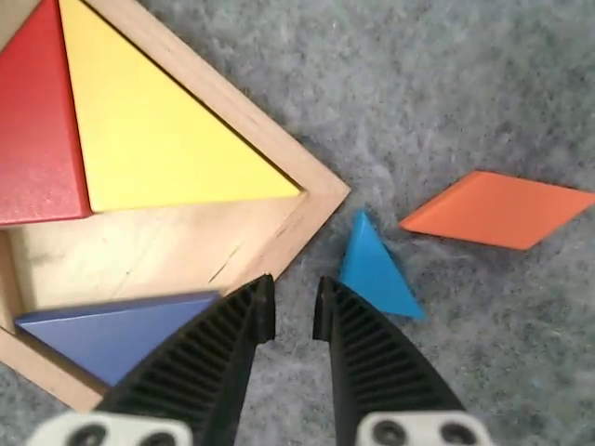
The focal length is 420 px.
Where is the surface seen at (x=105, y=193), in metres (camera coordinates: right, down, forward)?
(-0.065, -0.010, 0.136)

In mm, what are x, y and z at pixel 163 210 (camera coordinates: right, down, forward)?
(-50, -5, 145)

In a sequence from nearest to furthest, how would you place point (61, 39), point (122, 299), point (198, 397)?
1. point (198, 397)
2. point (61, 39)
3. point (122, 299)

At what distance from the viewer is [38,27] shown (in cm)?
12.6

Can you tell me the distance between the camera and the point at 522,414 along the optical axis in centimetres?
17.3

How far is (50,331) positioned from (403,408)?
12.0 cm

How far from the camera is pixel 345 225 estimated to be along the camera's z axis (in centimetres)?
15.4

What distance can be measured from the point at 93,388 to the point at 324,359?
0.08 metres

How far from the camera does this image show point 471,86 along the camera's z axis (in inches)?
5.99

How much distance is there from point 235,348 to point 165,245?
62 mm

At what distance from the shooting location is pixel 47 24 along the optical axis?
4.96 inches

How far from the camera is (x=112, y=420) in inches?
2.88

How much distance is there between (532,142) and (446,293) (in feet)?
0.21

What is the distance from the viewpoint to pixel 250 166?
0.14 meters

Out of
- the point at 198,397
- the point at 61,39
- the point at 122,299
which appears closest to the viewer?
the point at 198,397

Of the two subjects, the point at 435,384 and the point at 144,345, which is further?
the point at 144,345

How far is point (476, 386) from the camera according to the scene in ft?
0.56

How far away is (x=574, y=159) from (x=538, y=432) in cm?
11.3

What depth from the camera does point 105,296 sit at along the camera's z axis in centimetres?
14.8

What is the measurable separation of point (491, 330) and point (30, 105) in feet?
0.59

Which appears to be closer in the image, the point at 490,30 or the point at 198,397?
the point at 198,397

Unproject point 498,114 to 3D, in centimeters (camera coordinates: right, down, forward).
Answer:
(7.1, -4.0, 15.5)

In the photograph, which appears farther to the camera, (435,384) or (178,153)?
(178,153)
